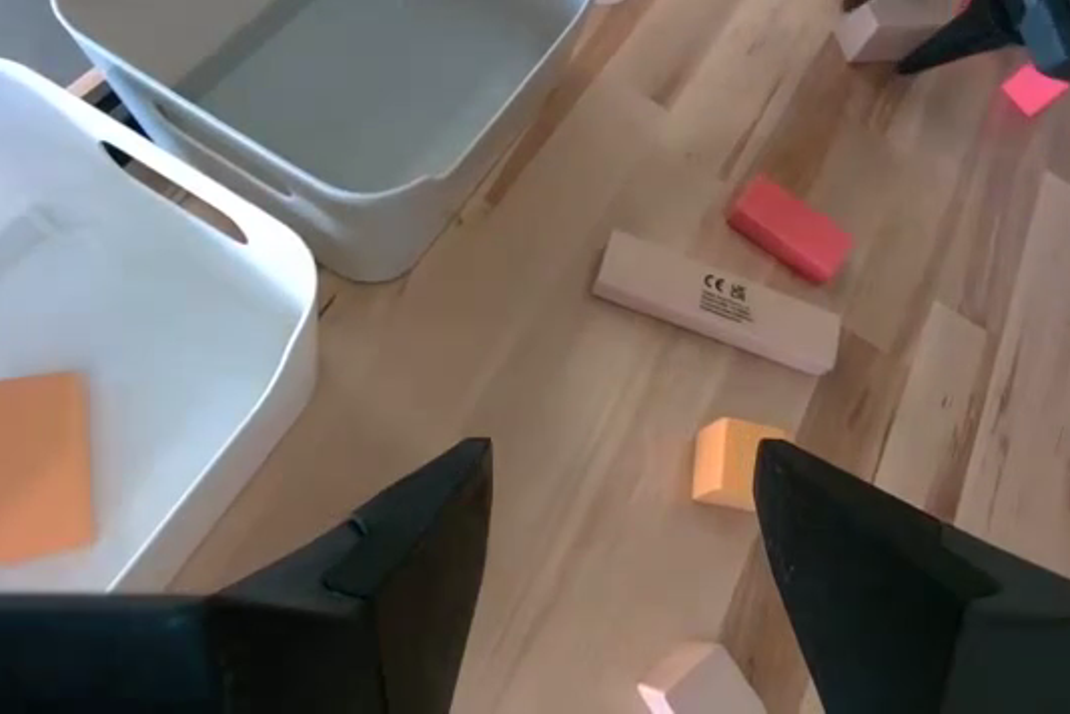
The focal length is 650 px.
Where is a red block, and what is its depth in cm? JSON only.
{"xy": [774, 219], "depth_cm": 32.5}
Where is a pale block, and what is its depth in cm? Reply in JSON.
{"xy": [698, 684], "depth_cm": 22.6}
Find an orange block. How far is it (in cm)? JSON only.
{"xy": [31, 442], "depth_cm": 21.5}
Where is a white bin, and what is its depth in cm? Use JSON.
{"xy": [345, 101], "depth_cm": 30.3}
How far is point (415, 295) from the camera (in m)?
0.28
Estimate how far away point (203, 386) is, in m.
0.25
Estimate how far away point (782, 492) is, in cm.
9.5
